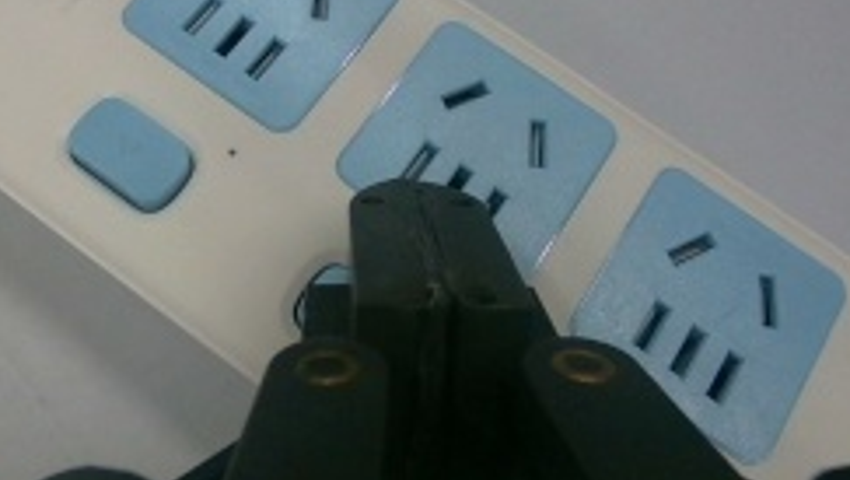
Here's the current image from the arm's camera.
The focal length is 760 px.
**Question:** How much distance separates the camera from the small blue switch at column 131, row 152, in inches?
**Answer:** 4.5 inches

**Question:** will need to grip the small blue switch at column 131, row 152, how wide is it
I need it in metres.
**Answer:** 0.013 metres

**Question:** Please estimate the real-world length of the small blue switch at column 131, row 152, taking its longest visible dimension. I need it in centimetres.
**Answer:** 1.9 centimetres

